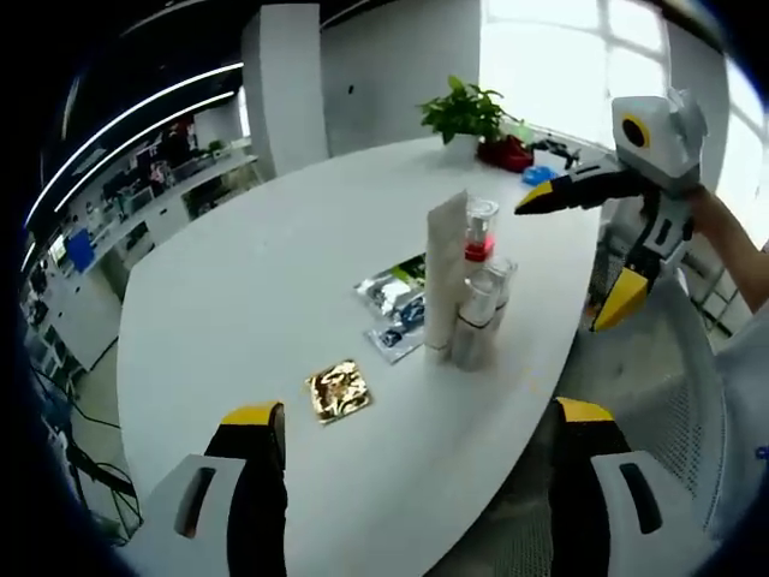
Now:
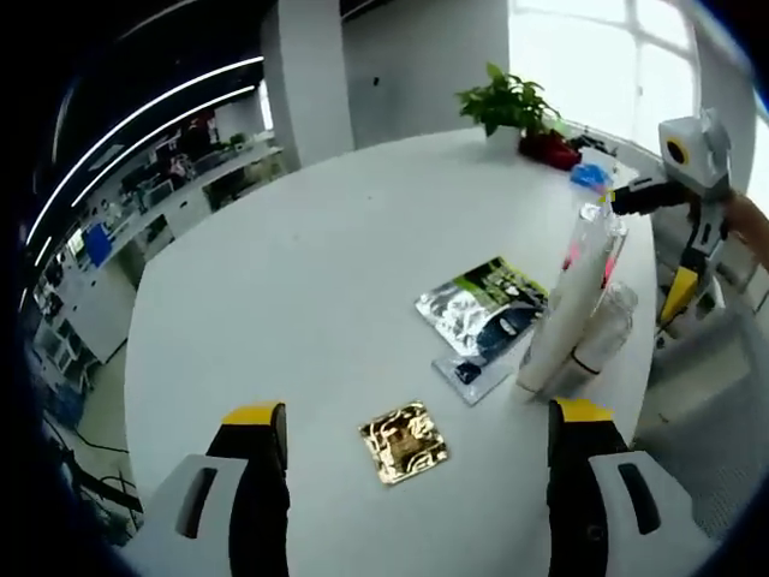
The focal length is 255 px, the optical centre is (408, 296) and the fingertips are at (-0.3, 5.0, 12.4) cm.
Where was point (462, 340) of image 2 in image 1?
[390, 315]
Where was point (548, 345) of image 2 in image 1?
[440, 308]
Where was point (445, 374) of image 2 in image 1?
[372, 340]
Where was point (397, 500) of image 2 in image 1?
[329, 436]
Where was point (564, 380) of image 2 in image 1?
[461, 337]
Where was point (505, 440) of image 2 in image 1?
[418, 389]
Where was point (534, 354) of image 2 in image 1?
[430, 316]
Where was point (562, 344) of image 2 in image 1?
[450, 306]
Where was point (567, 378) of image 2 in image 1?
[462, 334]
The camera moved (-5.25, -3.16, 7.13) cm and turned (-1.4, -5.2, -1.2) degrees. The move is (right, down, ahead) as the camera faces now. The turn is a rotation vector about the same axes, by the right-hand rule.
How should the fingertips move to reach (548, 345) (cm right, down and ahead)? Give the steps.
In image 1: (440, 308)
Lens distortion: too large to triangulate
Depth ≈ 14.5 cm
Right of the camera ≈ 9.0 cm
Down from the camera ≈ 3.2 cm
From the fingertips = (right, down, depth) − fingertips = (9.0, 3.2, 14.5) − (-0.3, 5.0, 12.4) = (9.3, -1.8, 2.1) cm
Between the fingers? no
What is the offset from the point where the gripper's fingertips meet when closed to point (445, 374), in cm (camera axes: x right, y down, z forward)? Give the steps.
In image 1: (372, 340)
Lens distortion: small
With the camera's turn undone = (372, 340) rotated by (1.4, 5.2, 1.2) degrees = (395, 333)
Parallax in x = 395 − 445 = -50 px
Pixels from centre = 395 − 408 = -13 px
Depth = (focal length × move right − pixels from centre × move ahead) / parallax = (255 × (-5.25) − (-13) × 7.13) / (-50) = (-1338.75 − (-92.69)) / (-50) = -1246.06 / (-50) = 24.9 cm
Right of the camera ≈ 3.7 cm
Down from the camera ≈ 8.0 cm
From the fingertips = (right, down, depth) − fingertips = (3.7, 8.0, 24.9) − (-0.3, 5.0, 12.4) = (4.0, 3.0, 12.5) cm
Between the fingers? no
